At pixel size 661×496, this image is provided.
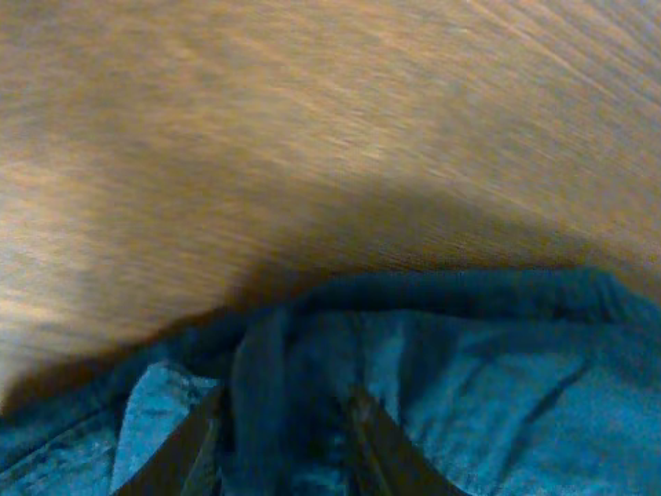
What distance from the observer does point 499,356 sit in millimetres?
168

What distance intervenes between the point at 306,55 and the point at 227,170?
45 millimetres

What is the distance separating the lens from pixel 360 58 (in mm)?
151

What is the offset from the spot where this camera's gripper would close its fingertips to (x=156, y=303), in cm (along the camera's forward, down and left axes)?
(4.9, -1.5, 4.9)

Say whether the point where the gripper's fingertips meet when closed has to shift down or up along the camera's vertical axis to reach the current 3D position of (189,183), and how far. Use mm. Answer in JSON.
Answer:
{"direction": "up", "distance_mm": 55}

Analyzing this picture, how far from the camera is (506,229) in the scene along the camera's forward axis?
0.18m

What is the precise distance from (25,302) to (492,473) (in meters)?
0.17

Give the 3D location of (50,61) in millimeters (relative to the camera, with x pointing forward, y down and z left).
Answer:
(121, -54, 80)

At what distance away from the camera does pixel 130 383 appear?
13.9 cm

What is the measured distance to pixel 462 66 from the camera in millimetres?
165

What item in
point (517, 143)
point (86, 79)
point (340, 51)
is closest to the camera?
point (86, 79)

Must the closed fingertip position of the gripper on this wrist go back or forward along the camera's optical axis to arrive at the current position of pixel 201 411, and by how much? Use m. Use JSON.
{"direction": "back", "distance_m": 0.017}

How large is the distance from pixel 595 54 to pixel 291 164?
130mm

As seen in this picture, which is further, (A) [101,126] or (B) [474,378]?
(B) [474,378]

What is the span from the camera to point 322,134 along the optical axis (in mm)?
152

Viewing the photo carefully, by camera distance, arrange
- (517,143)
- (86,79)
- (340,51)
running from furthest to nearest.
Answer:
(517,143), (340,51), (86,79)

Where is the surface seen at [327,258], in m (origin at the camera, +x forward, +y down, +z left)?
(0.161, 0.004, 0.002)

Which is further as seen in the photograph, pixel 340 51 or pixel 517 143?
pixel 517 143

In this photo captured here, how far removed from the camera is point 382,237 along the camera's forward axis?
0.17 meters

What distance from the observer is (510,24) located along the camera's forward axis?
167mm

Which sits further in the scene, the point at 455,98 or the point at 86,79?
the point at 455,98

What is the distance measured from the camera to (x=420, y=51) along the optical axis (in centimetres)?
15.8

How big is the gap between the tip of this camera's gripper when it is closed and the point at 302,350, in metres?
0.05

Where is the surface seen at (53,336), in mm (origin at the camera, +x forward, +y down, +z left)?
(135, 28, 89)

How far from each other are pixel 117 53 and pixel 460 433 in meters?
0.17

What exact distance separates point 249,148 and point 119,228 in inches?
1.92
